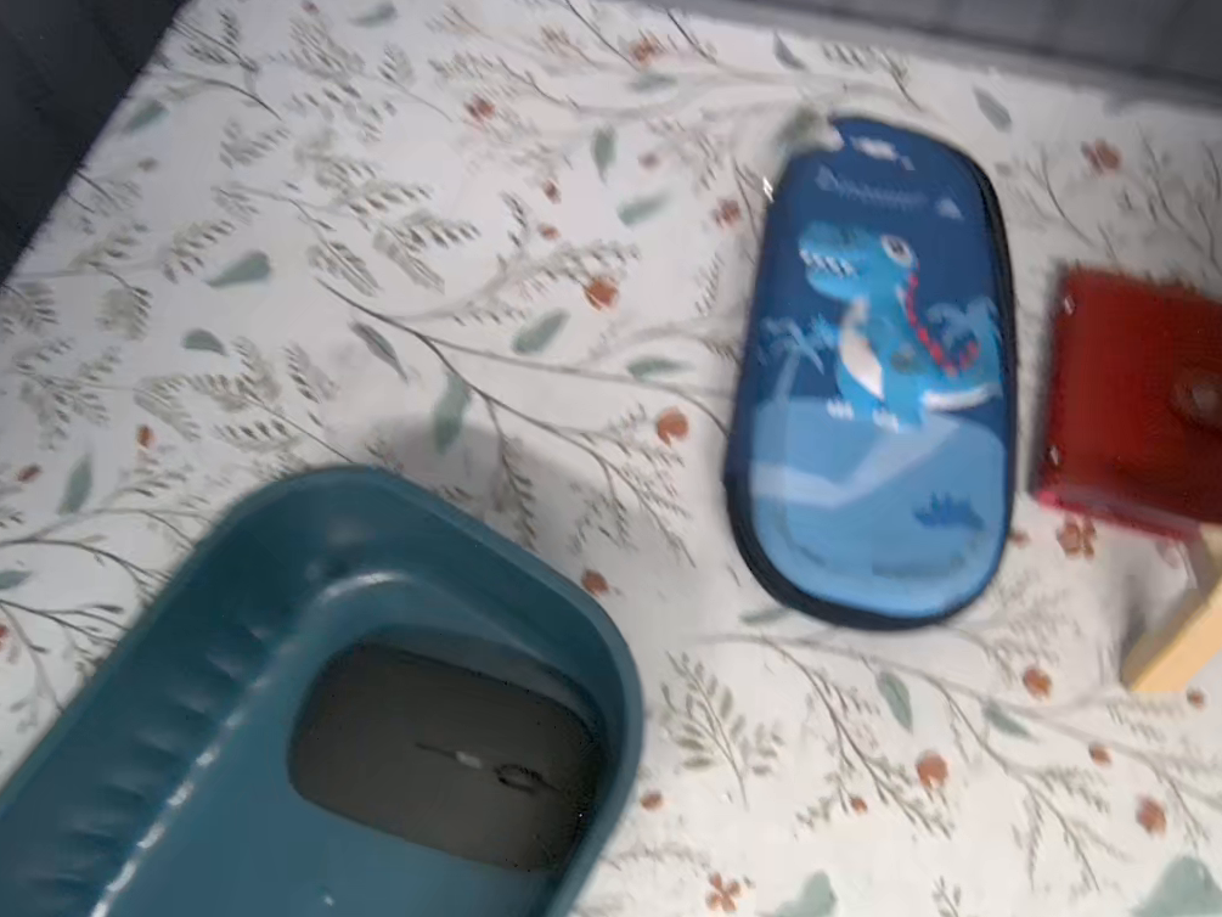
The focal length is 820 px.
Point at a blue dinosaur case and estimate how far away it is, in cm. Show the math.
Pixel: (877, 395)
Opposite edges: (744, 357), (1015, 393)
Span in pixels = sqrt((1015 - 744)**2 + (393 - 357)**2) = 273 px
Physical span ~ 10.6 cm
Depth = focal length * physical span / span in pixels = 820 * 10.6 / 273 = 31.8 cm
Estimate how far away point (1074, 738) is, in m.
0.304
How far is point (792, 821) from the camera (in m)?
0.296
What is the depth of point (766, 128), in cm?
41.6
